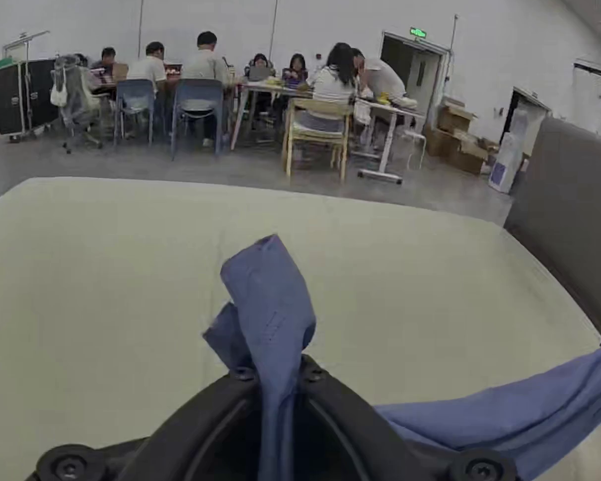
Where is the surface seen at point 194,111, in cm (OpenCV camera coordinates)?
(-96.0, -119.2, 230.1)

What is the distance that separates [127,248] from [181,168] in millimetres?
1992

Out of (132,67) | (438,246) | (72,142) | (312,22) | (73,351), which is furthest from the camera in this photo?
(312,22)

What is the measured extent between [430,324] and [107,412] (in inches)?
21.59

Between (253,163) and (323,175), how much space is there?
689 millimetres

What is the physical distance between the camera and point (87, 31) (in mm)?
3419

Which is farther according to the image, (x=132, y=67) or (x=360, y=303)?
(x=132, y=67)

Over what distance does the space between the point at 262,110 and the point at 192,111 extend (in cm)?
168.1

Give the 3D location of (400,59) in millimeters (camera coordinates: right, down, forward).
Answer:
(2167, -3778, 4948)

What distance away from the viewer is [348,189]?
245.3 centimetres

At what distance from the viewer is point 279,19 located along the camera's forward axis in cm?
402.3

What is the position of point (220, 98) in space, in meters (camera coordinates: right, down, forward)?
(-0.707, -1.289, 2.272)

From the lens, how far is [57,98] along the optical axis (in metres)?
1.979

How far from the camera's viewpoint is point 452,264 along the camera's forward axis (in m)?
0.692

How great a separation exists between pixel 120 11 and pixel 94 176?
14.201 ft

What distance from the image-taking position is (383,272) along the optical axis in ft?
2.024

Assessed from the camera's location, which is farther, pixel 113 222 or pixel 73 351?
pixel 113 222

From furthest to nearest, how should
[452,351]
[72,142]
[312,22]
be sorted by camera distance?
[312,22] > [72,142] > [452,351]

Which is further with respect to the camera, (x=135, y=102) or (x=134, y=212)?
(x=135, y=102)

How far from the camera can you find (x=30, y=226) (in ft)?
1.712

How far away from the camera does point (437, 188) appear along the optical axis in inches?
121.97

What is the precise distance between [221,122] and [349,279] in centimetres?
238.1

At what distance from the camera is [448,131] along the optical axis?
191.48 inches
